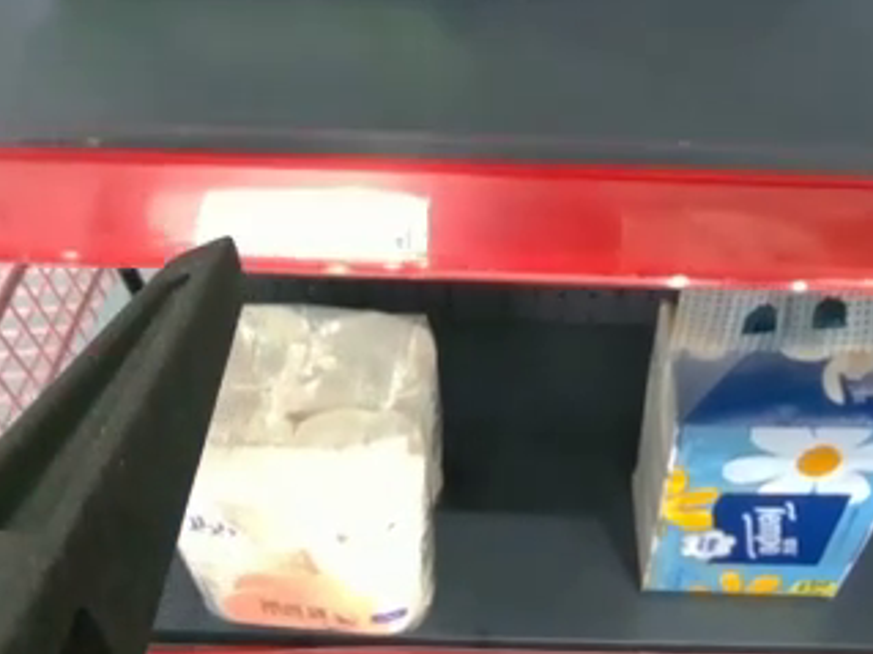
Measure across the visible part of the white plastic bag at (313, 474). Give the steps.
True span ~ 21.1 cm
Edges: (301, 627), (328, 308)
Span in pixels = sqrt((328 - 301)**2 + (627 - 308)**2) = 320 px
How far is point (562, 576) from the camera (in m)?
0.640
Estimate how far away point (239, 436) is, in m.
0.528
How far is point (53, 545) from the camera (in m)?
0.076
